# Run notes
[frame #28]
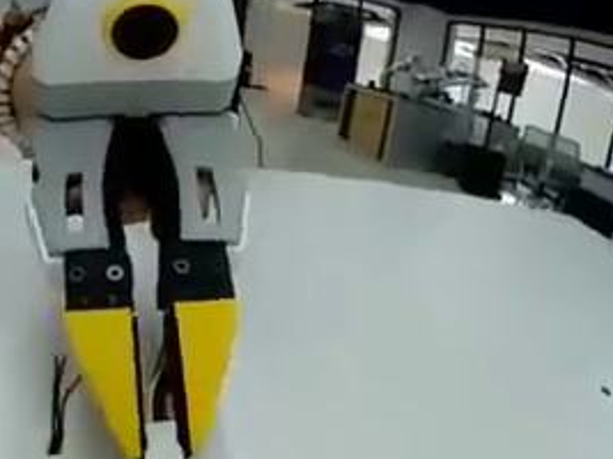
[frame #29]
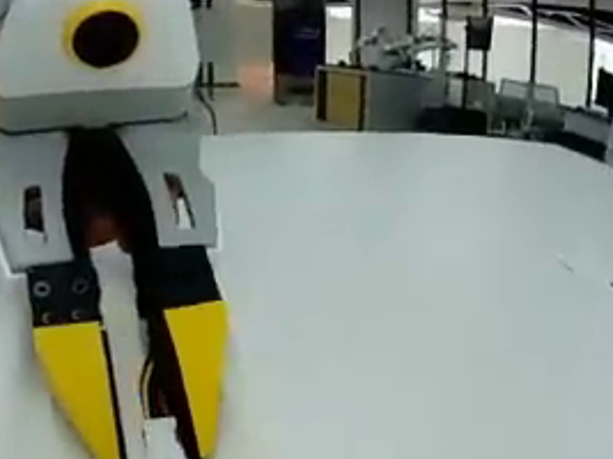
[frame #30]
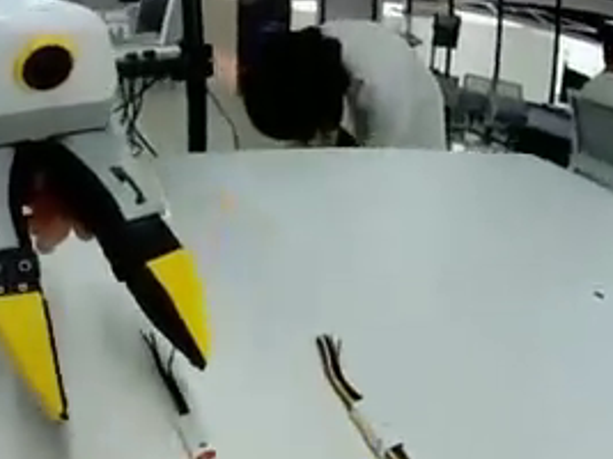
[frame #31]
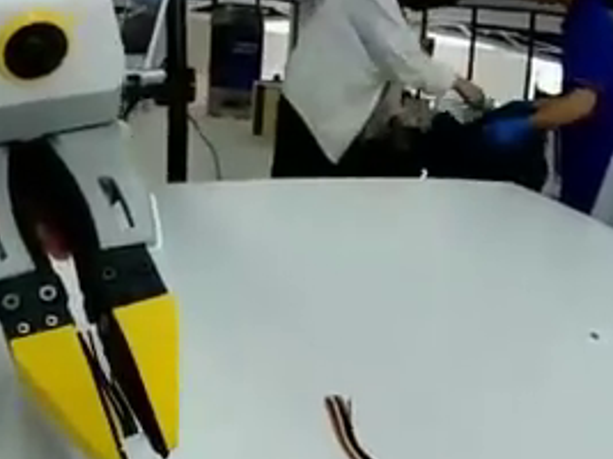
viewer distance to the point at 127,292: 14 centimeters
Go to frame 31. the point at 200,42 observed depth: 557 centimeters
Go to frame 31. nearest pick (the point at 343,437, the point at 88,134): the point at 88,134
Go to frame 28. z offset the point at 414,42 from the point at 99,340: 603 centimeters
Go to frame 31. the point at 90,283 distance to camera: 15 centimeters
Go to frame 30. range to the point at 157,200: 21 centimeters
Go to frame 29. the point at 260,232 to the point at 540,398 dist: 20 centimeters
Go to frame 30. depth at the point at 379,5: 642 centimeters
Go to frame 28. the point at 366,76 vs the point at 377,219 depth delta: 551 centimeters
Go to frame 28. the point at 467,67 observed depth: 618 centimeters
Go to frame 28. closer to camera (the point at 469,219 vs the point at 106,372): the point at 106,372
